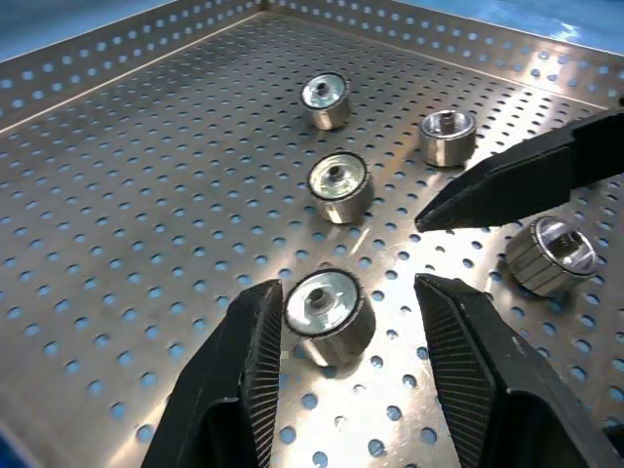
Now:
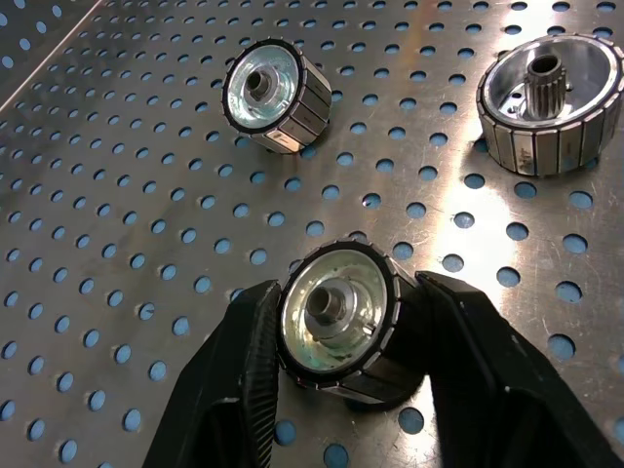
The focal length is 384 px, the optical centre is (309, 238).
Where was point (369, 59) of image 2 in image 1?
[379, 107]
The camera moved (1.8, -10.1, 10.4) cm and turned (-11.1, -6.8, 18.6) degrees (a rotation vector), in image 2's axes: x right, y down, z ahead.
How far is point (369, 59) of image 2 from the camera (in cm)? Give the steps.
In image 1: (379, 107)
Lens distortion: small
Without the rotation = (379, 107) rotated by (11.1, 6.8, -18.6) degrees = (371, -12)
Parallax in y = -12 - 59 = -71 px
Pixels from centre = -12 - 238 = -250 px
Depth = (focal length × move down - pixels from centre × move ahead) / parallax = (384 × (-10.1) - (-250) × 10.4) / (-71) = (-3878.4 - (-2600)) / (-71) = -1278.4 / (-71) = 18.0 cm
